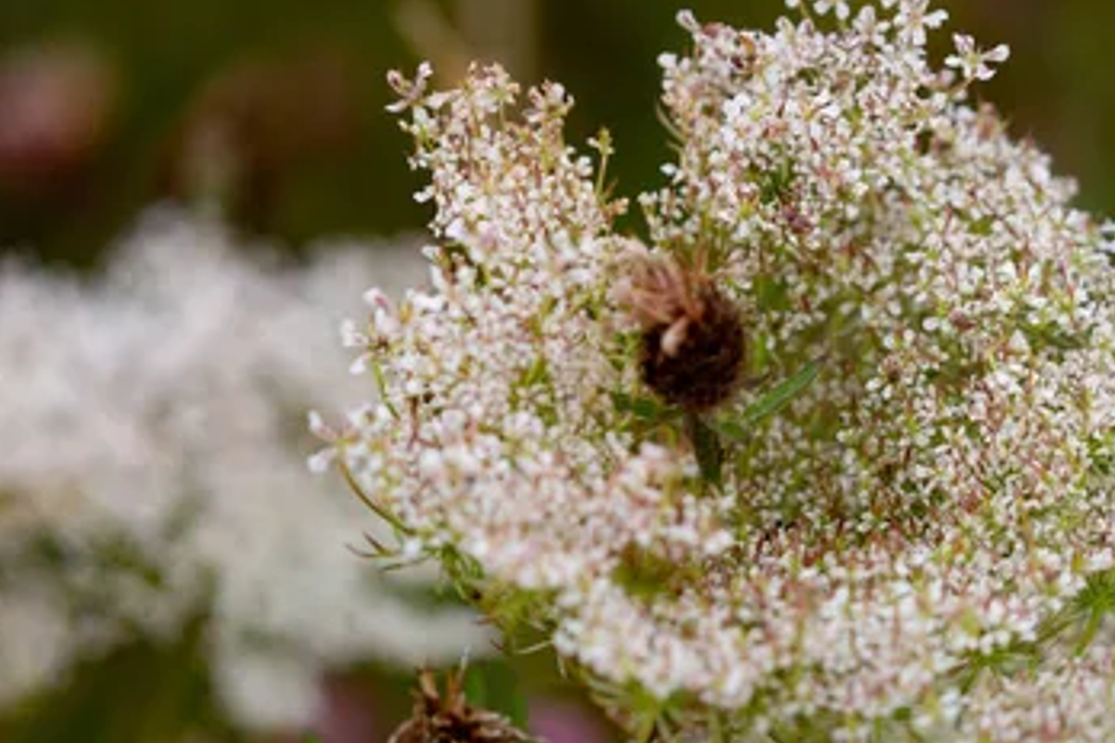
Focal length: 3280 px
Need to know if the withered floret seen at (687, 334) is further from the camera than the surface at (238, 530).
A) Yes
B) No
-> B) No
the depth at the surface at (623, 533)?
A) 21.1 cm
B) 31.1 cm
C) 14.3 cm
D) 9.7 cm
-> B) 31.1 cm
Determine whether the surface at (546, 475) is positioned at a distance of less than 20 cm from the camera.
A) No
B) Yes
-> A) No
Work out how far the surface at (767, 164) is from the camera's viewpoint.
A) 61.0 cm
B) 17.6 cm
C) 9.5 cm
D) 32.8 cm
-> D) 32.8 cm
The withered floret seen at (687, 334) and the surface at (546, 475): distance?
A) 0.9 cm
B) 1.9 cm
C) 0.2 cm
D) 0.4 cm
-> B) 1.9 cm
